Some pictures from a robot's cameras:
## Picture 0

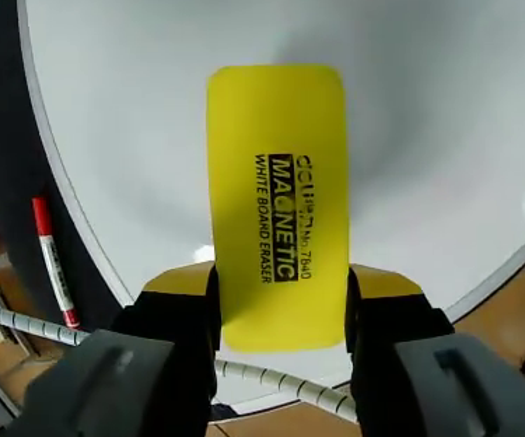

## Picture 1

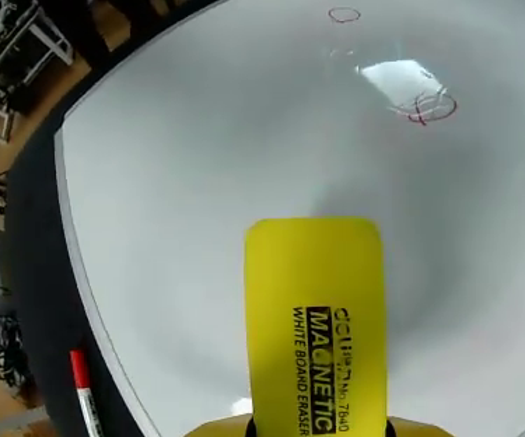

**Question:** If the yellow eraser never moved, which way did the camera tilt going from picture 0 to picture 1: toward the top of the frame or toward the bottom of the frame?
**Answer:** toward the top of the frame

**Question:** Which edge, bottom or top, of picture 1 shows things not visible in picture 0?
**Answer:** top

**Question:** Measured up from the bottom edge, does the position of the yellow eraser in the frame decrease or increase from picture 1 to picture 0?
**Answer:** increase

